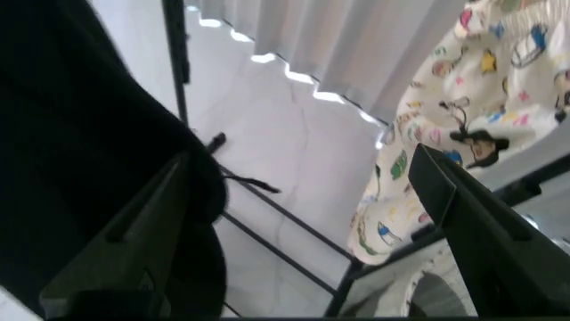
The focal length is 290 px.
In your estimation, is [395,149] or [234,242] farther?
[234,242]

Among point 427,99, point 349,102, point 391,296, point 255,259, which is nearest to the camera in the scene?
point 427,99

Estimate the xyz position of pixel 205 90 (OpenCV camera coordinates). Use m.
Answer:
(-0.351, -0.318, 1.318)

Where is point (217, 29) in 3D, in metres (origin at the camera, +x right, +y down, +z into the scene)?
(-0.337, -0.682, 1.505)

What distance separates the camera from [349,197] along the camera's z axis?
119.2 cm

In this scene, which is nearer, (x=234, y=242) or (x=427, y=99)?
(x=427, y=99)

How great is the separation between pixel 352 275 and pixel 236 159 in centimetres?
62.0

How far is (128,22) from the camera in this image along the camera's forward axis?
56.26 inches

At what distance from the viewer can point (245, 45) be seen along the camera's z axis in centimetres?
148.9

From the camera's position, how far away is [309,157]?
4.103 feet

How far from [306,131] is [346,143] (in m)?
0.190

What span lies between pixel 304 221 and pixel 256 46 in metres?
0.893

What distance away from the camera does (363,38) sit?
116.1cm

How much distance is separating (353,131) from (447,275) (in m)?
0.746

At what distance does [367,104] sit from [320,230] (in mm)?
651

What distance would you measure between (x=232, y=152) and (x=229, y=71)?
0.444 m

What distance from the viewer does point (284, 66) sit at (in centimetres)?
146.4

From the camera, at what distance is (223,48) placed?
57.29 inches

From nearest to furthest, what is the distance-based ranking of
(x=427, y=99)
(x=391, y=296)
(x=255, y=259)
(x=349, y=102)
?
(x=427, y=99) < (x=391, y=296) < (x=255, y=259) < (x=349, y=102)

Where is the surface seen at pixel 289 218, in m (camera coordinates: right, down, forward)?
(0.026, 0.225, 1.103)

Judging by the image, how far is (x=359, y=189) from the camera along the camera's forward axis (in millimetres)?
1215

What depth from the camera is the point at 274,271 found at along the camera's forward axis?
99.8cm

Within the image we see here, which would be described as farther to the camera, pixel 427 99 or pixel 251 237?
pixel 251 237
